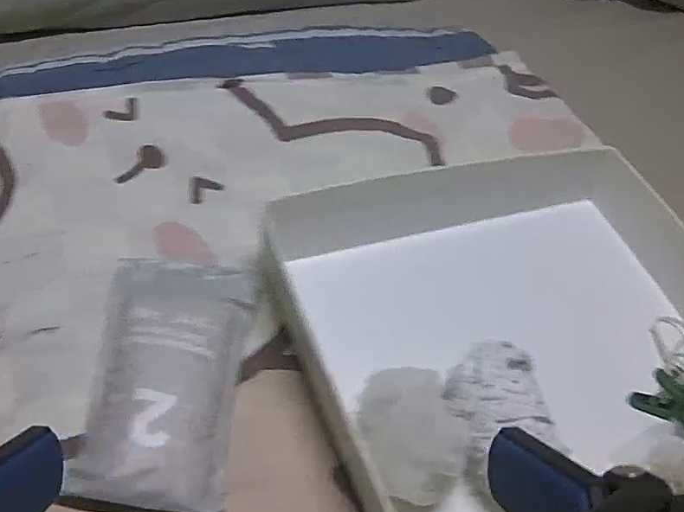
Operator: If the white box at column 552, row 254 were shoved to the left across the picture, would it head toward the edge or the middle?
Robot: The middle.
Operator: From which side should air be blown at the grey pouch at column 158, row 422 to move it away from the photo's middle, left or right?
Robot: Right.
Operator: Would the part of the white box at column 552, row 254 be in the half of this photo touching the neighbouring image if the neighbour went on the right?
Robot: Yes.
